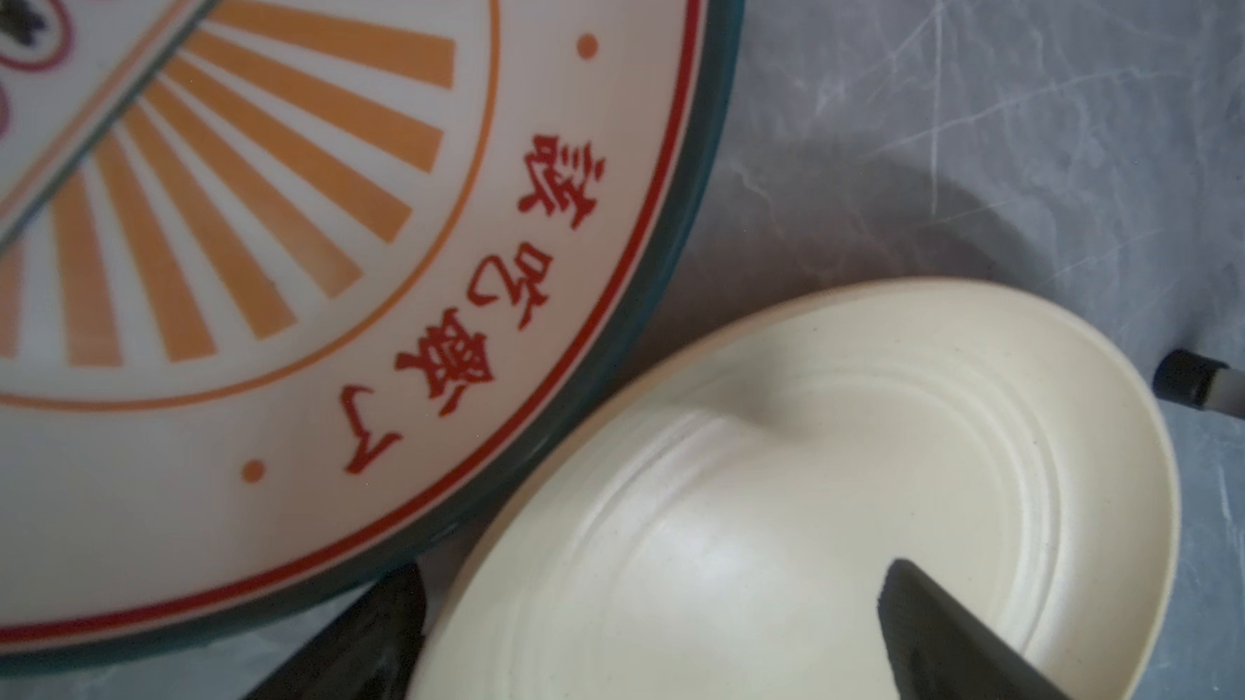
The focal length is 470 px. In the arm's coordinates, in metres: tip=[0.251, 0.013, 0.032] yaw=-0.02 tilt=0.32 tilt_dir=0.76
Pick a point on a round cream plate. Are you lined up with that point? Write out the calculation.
Round cream plate: at (932, 422)
Where the gripper would land: (634, 529)
Gap right in the image ≈ 0.079 m
Gap up in the image ≈ 0.019 m
Image right, in the arm's axes = (cos(yaw), sin(yaw)) = (cos(-0.02), sin(-0.02)) = (1.000, -0.020)
Image up, in the arm's axes = (-sin(yaw), cos(yaw)) = (0.020, 1.000)
Move = gap right × image right + gap up × image up = 0.079 × (1.000, -0.020) + 0.019 × (0.020, 1.000) = (0.079, 0.017) m
Target = tip + move = (0.251, 0.013) + (0.079, 0.017) = (0.330, 0.030) m
Distance to move = √(0.079² + 0.017²) = 0.081 m
Lined up (within 0.02 m)? 0.081 ≥ 0.02, so no
